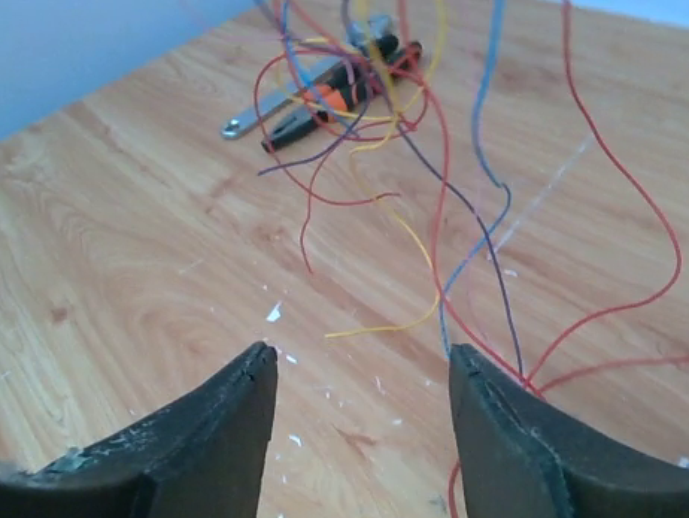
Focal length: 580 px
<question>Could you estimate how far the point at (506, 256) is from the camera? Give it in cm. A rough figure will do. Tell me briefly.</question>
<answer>Around 39 centimeters.</answer>
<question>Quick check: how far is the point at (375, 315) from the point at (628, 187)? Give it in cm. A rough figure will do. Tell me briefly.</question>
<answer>Somewhere around 21 centimeters.</answer>
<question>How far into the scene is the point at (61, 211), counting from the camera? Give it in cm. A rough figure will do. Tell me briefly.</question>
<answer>Somewhere near 55 centimeters.</answer>
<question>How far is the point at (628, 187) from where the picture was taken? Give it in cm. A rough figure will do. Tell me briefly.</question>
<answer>41 centimeters, roughly.</answer>
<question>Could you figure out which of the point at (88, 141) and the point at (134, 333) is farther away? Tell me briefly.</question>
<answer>The point at (88, 141) is the farther one.</answer>
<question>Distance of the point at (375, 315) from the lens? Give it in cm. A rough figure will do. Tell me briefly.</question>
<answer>It's roughly 38 centimeters from the lens.</answer>
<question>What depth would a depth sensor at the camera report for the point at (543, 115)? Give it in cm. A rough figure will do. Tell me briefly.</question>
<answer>49 centimeters.</answer>
